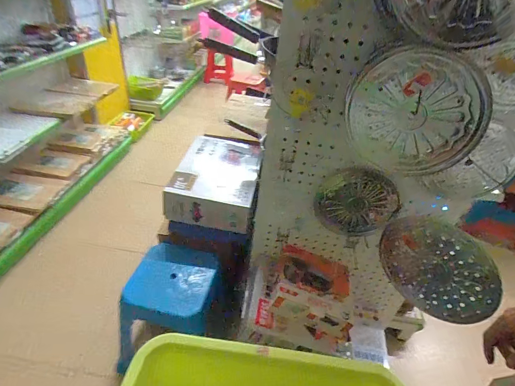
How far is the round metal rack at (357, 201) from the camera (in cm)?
93.0
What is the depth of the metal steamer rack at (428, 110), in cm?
64.1
